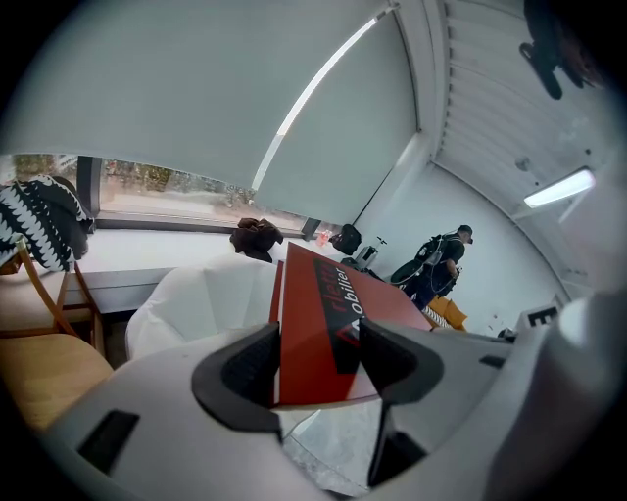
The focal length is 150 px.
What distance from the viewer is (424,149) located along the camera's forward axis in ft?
5.481

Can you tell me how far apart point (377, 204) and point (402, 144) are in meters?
0.922

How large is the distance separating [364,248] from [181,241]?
2.594m

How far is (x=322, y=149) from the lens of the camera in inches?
35.62

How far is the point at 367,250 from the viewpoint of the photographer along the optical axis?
2.630 meters

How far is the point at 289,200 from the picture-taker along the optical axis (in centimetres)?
102.0

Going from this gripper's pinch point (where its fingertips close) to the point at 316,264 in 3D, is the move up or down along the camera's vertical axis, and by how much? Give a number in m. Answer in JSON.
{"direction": "up", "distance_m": 0.039}

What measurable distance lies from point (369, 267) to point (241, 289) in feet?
9.199

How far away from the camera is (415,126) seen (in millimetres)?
1513

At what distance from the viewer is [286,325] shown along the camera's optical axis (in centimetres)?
8.4

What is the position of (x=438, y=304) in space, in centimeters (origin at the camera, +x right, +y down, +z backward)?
(220.3, 100.6, -212.7)

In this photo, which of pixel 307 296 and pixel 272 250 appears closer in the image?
pixel 307 296

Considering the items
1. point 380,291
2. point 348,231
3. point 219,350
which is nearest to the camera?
point 219,350

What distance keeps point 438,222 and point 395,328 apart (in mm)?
3222

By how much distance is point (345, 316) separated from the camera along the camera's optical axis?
4.19 inches

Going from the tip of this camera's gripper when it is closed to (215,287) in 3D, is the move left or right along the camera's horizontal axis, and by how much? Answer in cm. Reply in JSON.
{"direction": "left", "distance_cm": 45.2}

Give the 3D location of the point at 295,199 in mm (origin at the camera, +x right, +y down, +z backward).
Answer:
(-153, -371, -1052)

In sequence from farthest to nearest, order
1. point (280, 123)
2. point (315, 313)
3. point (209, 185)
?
point (209, 185) > point (280, 123) > point (315, 313)

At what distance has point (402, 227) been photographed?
8.736 ft

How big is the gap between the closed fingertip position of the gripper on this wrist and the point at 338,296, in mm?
19

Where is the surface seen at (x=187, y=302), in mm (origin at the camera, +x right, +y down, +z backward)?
(-511, 214, -459)

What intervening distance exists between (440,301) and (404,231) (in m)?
1.505

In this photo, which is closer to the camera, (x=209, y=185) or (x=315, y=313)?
(x=315, y=313)

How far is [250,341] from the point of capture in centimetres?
6.1

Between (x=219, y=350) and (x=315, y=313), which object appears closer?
(x=219, y=350)

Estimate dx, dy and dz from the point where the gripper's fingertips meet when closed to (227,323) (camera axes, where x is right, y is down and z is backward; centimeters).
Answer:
(-43.1, 30.3, -49.3)

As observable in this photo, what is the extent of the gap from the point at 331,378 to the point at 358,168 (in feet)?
5.243
